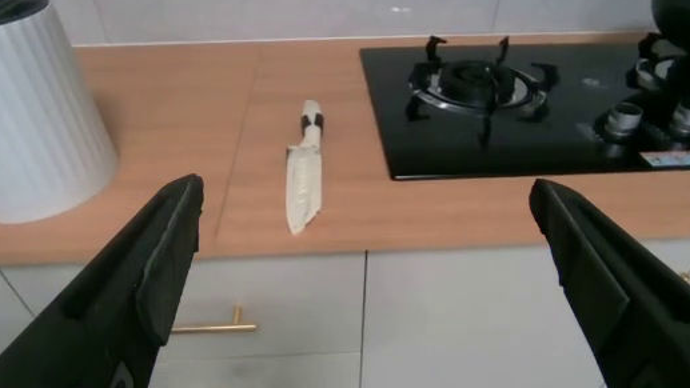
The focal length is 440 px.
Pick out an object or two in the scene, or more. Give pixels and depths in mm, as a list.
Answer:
- knife (300, 184): 481 mm
- holder (10, 102): 382 mm

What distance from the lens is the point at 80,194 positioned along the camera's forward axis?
466mm

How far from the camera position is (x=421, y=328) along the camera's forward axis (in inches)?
22.68

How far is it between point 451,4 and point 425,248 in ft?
1.988

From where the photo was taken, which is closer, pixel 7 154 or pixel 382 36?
pixel 7 154

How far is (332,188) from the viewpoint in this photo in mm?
493

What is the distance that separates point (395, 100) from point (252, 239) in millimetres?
336

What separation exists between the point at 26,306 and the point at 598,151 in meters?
0.724

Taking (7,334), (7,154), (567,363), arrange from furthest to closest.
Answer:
1. (567,363)
2. (7,334)
3. (7,154)

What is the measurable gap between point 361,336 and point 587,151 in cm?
38.5

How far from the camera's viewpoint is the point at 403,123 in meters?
0.603

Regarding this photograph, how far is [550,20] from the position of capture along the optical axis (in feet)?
2.959

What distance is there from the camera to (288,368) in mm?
628

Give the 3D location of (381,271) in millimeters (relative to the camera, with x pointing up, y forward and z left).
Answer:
(-87, 485, -40)

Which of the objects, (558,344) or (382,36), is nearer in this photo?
(558,344)

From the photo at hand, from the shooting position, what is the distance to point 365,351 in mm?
608

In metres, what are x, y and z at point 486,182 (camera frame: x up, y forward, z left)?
(0.013, 0.506, -0.164)

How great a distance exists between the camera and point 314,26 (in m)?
0.874
